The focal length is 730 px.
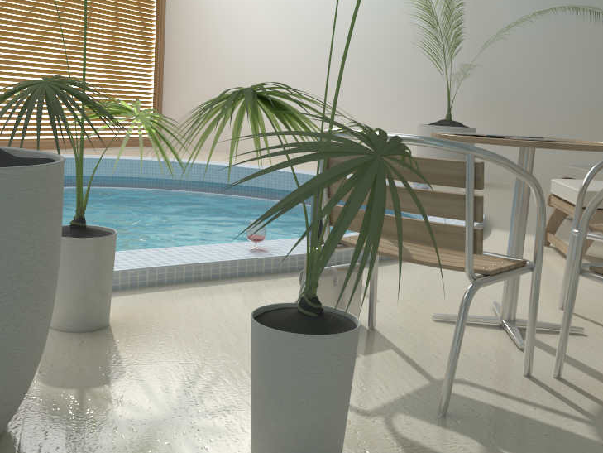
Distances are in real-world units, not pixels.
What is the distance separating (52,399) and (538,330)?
1.83 meters

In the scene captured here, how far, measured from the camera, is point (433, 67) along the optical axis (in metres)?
9.39

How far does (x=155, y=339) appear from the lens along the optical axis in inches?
95.3

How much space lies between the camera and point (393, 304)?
3.07m

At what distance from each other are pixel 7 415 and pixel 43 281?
315 millimetres

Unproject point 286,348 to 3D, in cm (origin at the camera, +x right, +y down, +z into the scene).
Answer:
(-3, 26, 154)

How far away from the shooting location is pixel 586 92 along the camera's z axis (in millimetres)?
8607

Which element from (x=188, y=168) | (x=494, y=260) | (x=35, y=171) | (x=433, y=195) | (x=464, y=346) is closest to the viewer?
(x=35, y=171)

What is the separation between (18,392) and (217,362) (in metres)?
0.77

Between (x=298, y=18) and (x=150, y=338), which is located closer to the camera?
(x=150, y=338)

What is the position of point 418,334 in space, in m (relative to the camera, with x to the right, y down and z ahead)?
(0.42, 0.39, 2.69)

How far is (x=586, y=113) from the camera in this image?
28.3 ft

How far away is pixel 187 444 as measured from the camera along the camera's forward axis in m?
1.71

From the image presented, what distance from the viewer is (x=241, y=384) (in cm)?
209

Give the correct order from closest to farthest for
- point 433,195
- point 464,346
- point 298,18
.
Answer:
point 433,195
point 464,346
point 298,18

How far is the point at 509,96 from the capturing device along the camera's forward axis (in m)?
9.01

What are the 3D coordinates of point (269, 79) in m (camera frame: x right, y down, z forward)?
(-0.47, -2.12, 10.51)

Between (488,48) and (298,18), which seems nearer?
(488,48)

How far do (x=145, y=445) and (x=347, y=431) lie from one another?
1.65ft

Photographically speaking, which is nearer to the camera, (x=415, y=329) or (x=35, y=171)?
(x=35, y=171)

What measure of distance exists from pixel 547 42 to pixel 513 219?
262 inches

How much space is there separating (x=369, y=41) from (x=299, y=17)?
3.68 ft

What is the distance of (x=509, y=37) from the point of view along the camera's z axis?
29.3 ft
